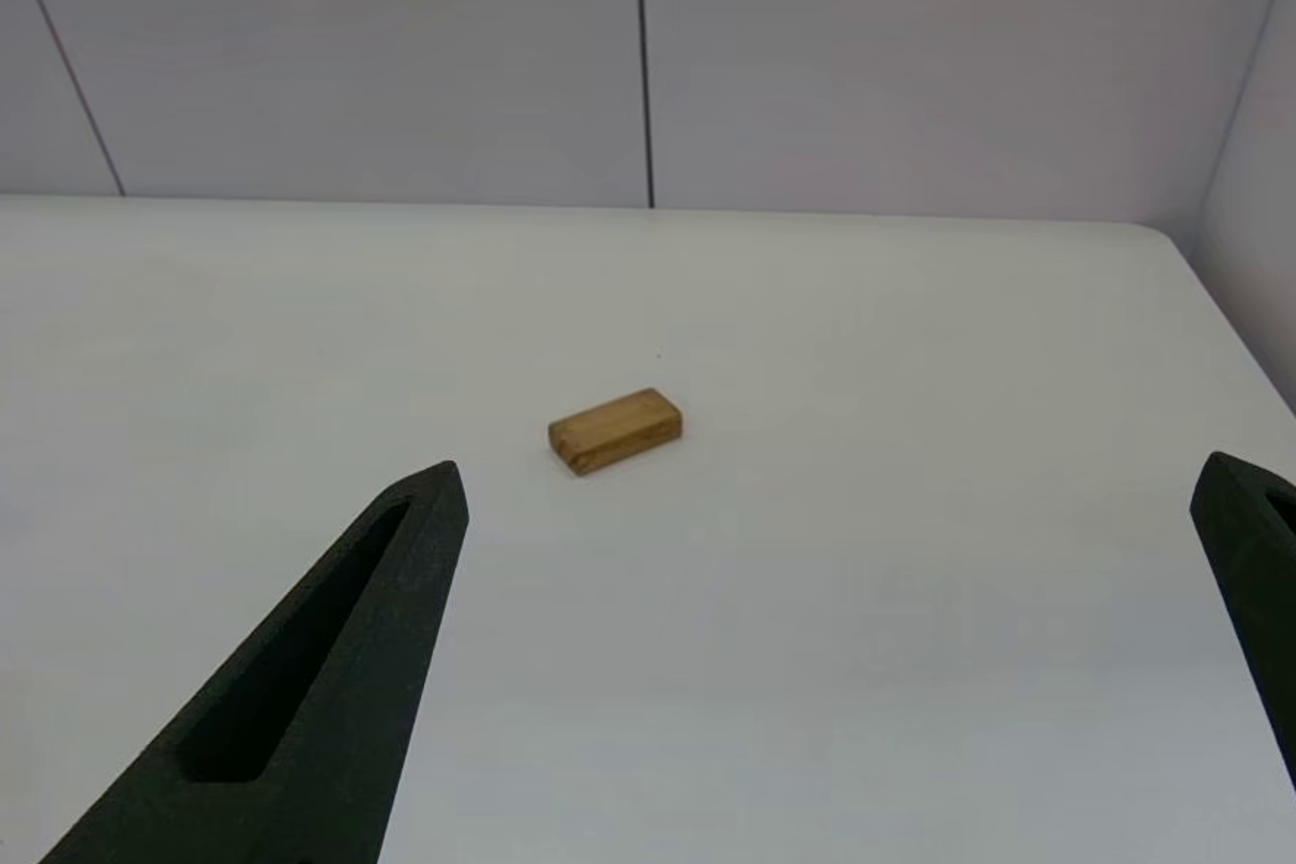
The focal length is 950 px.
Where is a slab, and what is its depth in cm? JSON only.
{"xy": [615, 430], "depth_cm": 48.9}
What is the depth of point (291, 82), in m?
0.647
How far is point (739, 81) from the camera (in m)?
0.635
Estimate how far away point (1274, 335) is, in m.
0.588
